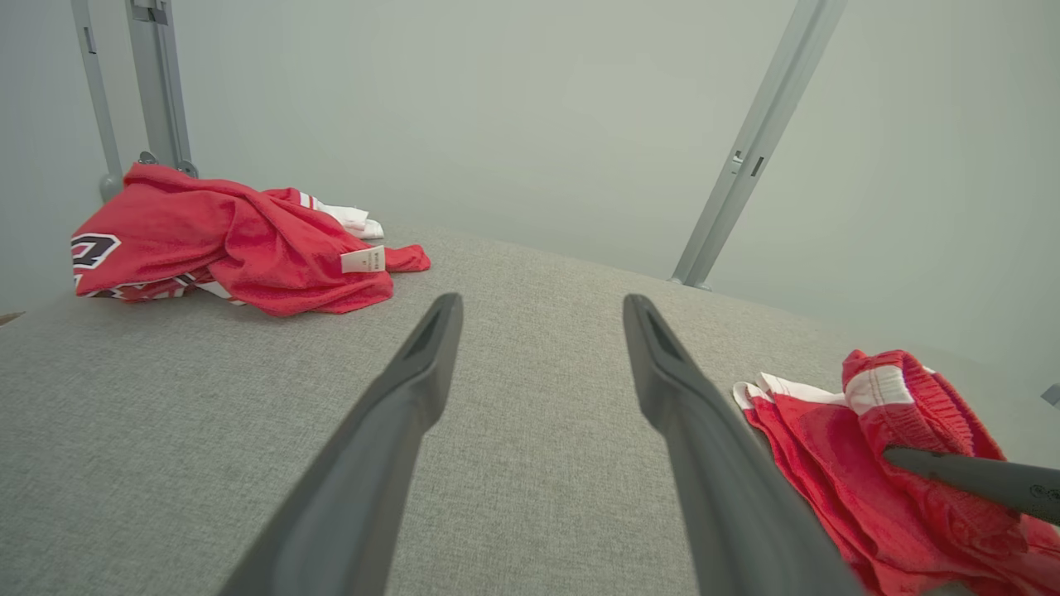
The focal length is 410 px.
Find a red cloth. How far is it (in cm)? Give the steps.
Pixel: (185, 233)
Endpoints: (229, 293), (240, 184)
Size in pixels = sqrt((240 - 229)**2 + (293 - 184)**2) = 110 px
True size ~ 7.2 cm
Distance = focal length * true size / size in pixels = 410 * 7.2 / 110 = 26.8 cm
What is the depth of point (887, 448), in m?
0.233
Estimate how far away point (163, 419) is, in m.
0.203
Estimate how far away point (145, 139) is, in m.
0.708
